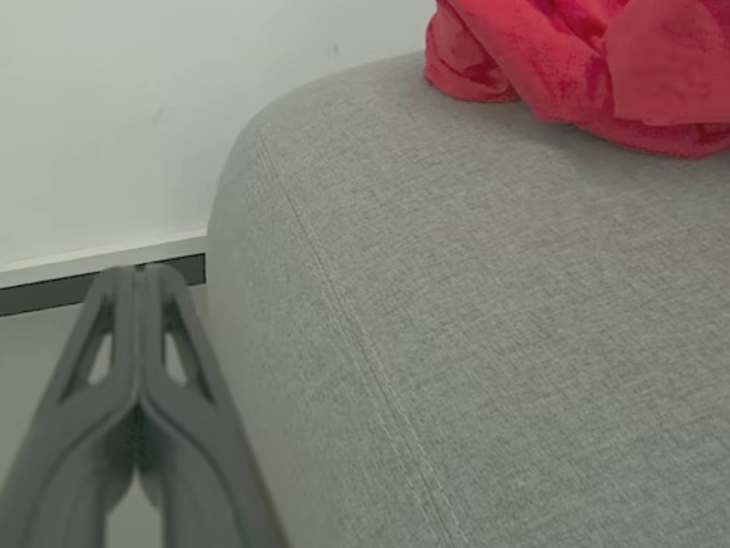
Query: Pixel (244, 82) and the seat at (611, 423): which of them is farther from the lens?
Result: pixel (244, 82)
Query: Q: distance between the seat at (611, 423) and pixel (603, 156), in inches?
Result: 5.6 inches
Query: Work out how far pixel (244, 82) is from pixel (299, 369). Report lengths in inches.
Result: 17.9 inches
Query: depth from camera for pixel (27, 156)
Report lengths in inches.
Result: 26.4 inches
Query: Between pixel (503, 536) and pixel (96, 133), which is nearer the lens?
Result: pixel (503, 536)
